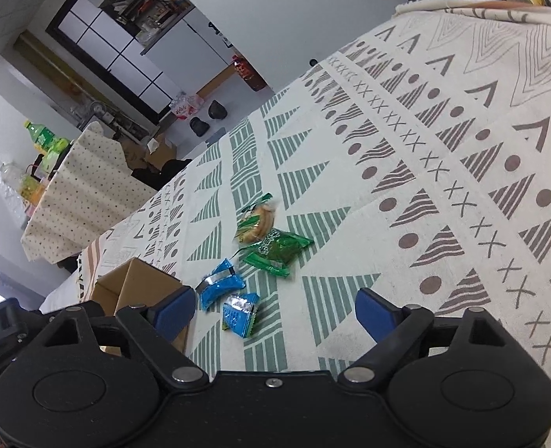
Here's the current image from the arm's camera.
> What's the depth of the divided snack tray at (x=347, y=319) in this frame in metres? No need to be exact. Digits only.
not in frame
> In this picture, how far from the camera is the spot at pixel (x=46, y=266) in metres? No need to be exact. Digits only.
1.4
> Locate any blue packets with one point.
(x=221, y=285)
